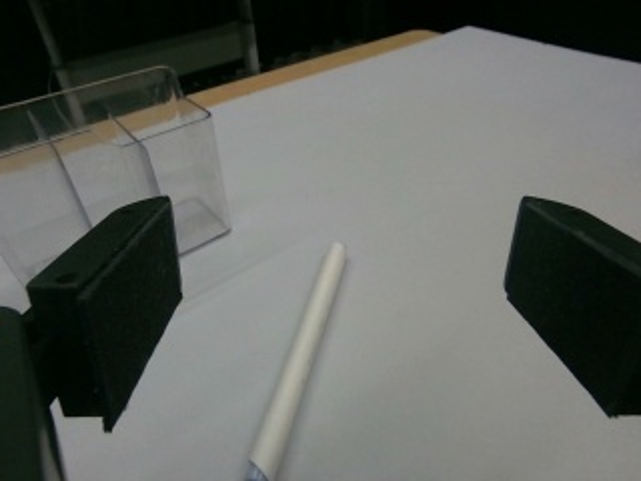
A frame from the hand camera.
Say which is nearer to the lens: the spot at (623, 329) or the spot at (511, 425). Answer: The spot at (623, 329)
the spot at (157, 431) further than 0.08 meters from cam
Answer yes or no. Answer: Yes
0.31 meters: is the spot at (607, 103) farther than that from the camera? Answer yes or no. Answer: Yes
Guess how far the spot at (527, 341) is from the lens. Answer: Approximately 0.231 meters
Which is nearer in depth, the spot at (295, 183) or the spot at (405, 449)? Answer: The spot at (405, 449)
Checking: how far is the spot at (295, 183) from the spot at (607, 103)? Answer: Approximately 0.346 meters
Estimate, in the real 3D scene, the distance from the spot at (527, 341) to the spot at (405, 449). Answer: Approximately 0.092 meters
